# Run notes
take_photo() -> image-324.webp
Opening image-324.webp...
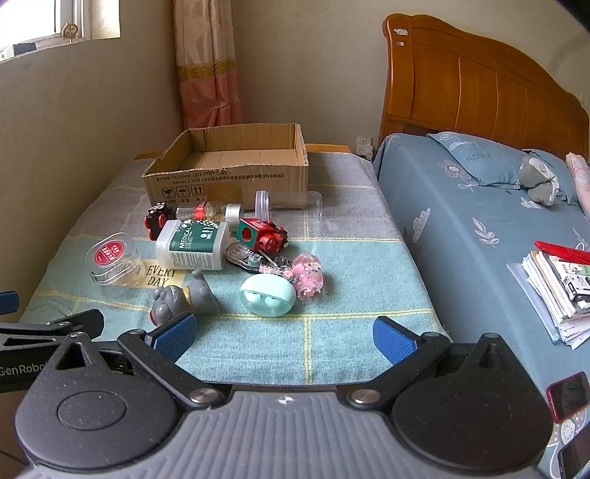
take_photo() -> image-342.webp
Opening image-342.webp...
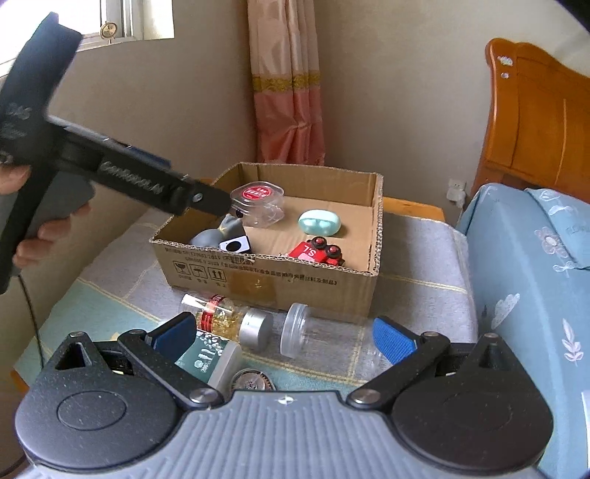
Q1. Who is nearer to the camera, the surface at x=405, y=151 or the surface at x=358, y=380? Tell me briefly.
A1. The surface at x=358, y=380, it seems.

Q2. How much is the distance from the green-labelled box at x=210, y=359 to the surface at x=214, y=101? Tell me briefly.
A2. roughly 74.0 cm

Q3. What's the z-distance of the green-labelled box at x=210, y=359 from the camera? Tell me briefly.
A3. Close to 21.6 cm.

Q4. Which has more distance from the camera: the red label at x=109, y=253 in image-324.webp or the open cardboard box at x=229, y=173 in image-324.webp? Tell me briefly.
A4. It's the open cardboard box.

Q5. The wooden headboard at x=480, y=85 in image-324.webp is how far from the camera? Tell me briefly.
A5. The camera is 89.9 cm from the wooden headboard at x=480, y=85 in image-324.webp.

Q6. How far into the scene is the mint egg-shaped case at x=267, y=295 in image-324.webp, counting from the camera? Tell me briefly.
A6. Estimated at 27.6 cm.

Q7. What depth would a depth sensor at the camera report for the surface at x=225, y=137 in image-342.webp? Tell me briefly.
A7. Estimated at 81.6 cm.

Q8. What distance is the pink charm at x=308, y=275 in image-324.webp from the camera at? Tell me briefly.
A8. About 29.1 cm from the camera.

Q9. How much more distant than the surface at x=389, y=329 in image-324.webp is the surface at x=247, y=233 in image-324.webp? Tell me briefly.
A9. Approximately 22.5 cm.

